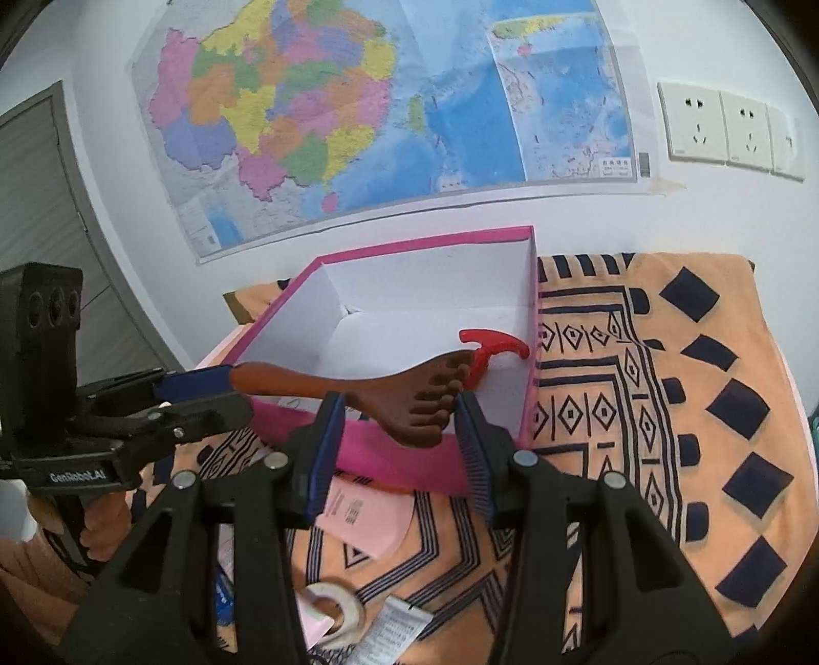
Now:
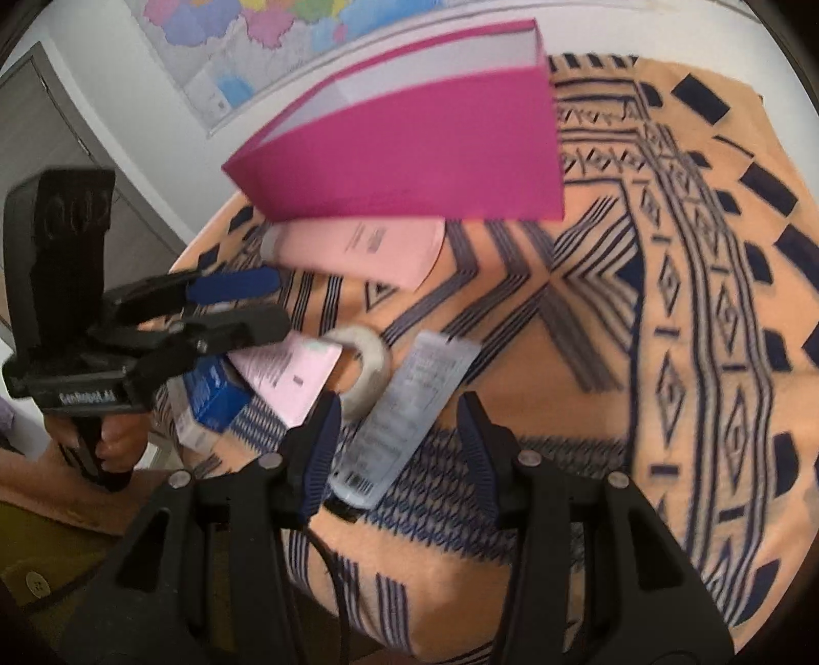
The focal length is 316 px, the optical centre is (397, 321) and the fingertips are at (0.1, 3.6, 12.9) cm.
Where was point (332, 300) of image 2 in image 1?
[315, 552]
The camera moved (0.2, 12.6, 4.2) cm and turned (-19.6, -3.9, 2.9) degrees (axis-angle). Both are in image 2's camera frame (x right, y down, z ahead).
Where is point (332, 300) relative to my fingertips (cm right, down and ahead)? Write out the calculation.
In image 1: (315, 552)
Lens distortion: too large to triangulate
Depth ≈ 22.2 cm
Right of the camera = (x − centre x) × depth / focal length = (332 − 397) × 22.2 / 316 = -4.6 cm
Down from the camera = (y − centre y) × depth / focal length = (300 − 321) × 22.2 / 316 = -1.5 cm
From the fingertips = (right, down, depth) − fingertips = (-4.6, -1.5, 22.2) − (0.1, 3.6, 12.9) = (-4.7, -5.1, 9.3) cm
Between the fingers? no
